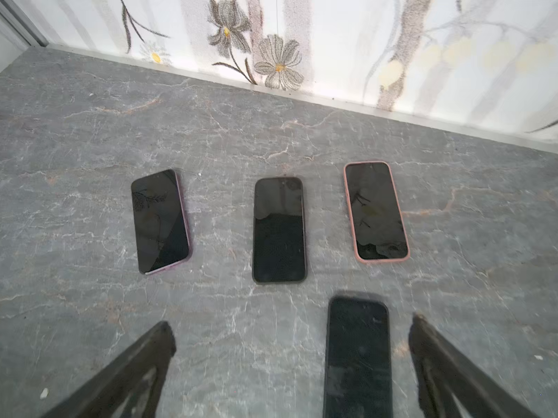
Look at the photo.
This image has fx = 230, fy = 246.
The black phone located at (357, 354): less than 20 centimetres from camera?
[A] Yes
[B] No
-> B
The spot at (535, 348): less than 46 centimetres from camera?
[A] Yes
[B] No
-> A
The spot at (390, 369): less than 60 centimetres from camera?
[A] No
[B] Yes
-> B
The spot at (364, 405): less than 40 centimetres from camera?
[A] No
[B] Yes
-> B
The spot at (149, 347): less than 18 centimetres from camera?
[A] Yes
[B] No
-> A
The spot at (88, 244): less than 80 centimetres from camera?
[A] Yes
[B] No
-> A
